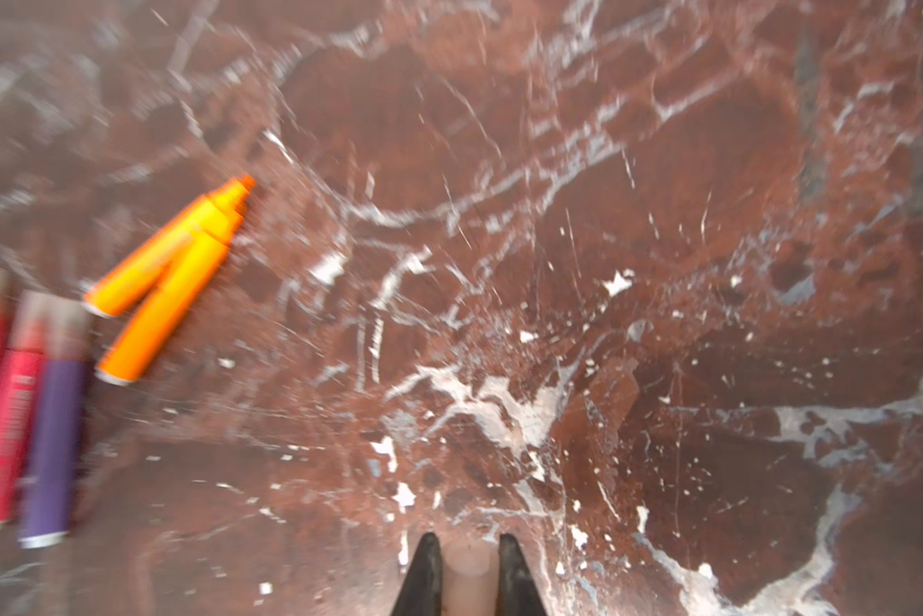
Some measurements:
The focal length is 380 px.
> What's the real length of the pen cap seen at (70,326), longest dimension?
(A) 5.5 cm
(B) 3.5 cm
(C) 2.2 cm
B
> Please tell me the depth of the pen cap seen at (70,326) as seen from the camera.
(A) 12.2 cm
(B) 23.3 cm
B
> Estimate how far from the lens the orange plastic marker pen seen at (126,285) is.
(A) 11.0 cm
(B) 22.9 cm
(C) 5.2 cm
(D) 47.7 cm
B
